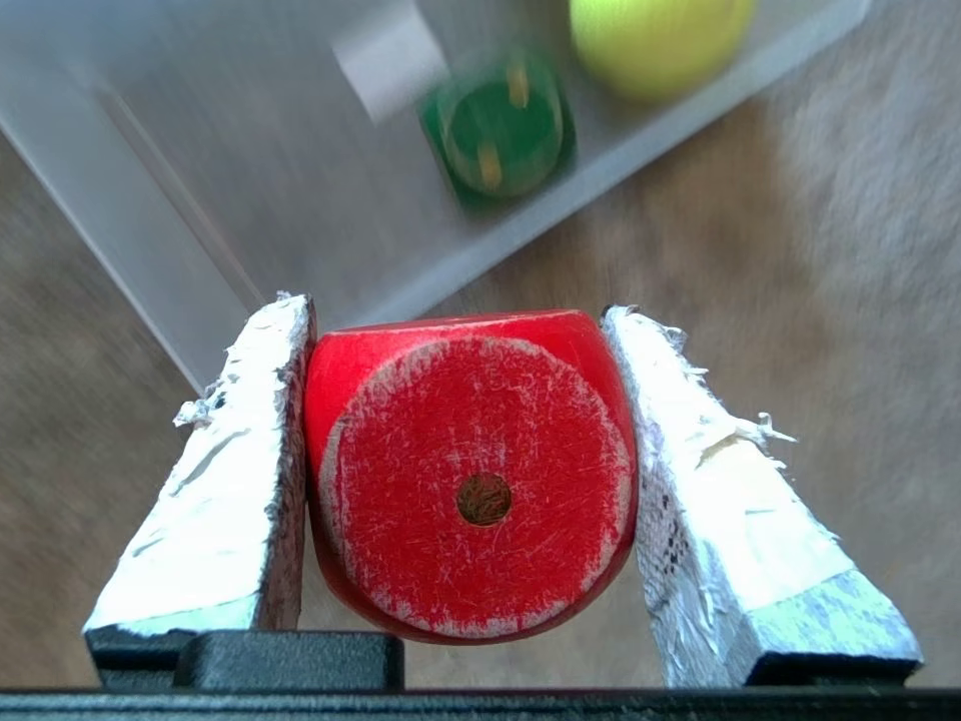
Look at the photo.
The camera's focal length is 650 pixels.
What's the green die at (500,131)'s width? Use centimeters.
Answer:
5.3
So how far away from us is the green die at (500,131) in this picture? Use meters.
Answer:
0.253
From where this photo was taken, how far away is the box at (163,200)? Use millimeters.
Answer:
310
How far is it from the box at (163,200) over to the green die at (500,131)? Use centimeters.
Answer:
16.5
